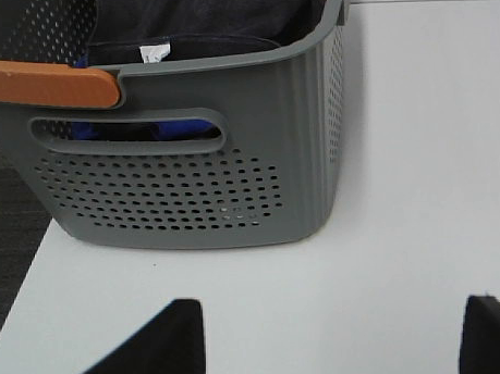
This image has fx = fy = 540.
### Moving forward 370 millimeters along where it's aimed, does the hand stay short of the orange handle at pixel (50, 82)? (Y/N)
N

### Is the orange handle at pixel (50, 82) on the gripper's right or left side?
Left, that's it.

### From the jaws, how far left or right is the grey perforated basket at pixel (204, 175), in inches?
That's 3.3 inches to the left.

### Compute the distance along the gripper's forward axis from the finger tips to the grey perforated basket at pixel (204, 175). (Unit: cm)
Approx. 24.7 centimeters.

